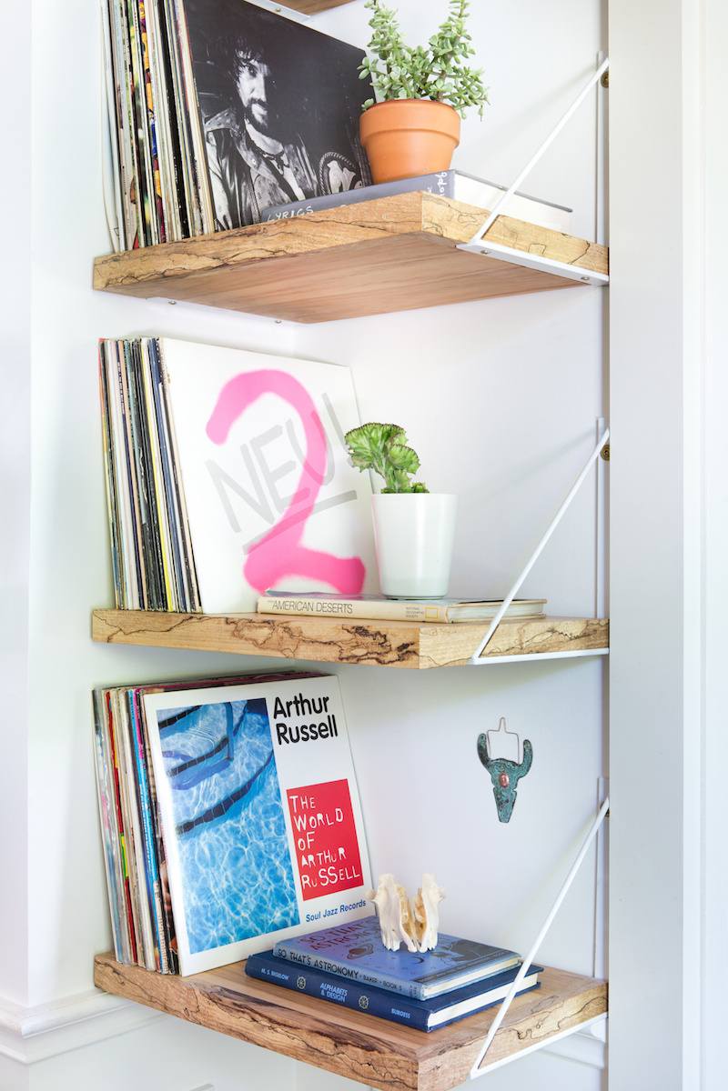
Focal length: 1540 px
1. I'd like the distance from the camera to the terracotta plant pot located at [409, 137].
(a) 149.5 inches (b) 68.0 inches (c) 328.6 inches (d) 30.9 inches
(b) 68.0 inches
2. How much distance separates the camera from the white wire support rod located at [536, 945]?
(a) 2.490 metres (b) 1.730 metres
(b) 1.730 metres
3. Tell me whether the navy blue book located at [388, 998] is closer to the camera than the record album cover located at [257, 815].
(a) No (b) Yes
(b) Yes
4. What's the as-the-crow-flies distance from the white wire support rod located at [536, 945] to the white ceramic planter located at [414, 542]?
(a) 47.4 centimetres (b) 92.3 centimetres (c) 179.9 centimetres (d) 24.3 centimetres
(a) 47.4 centimetres
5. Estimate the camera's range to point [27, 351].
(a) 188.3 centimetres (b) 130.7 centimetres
(a) 188.3 centimetres
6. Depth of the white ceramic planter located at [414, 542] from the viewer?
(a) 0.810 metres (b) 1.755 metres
(b) 1.755 metres
